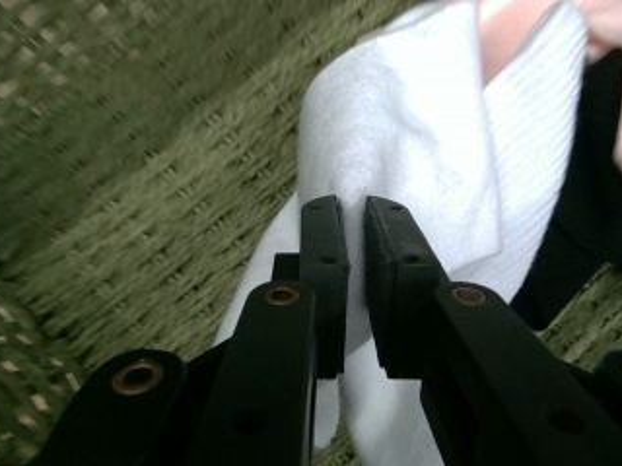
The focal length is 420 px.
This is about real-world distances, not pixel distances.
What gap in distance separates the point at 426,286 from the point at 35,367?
5.74 inches

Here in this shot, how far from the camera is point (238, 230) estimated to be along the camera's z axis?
17.7 cm

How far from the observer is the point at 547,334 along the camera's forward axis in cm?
18.1

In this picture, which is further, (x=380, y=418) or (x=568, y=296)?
(x=568, y=296)

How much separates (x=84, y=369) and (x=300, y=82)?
14.8 cm

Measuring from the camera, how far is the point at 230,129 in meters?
0.177

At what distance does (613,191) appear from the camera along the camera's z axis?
0.512 feet

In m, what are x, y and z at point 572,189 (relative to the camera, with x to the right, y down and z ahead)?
(0.104, -0.017, 0.164)

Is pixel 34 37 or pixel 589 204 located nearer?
pixel 34 37

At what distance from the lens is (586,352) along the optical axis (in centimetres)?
18.0

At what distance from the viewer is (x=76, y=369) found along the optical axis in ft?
0.557

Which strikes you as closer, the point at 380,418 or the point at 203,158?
the point at 380,418

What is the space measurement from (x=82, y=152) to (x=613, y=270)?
0.761ft

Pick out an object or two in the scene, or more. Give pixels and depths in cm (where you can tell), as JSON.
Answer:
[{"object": "white cloth", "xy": [416, 146]}, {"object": "black cloth", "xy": [591, 195], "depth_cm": 16.3}]

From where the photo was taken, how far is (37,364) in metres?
0.154

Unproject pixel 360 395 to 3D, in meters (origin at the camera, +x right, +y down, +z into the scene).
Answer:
(0.015, 0.050, 0.129)

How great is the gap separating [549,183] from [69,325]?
0.632 ft

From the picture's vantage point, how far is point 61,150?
0.571 feet
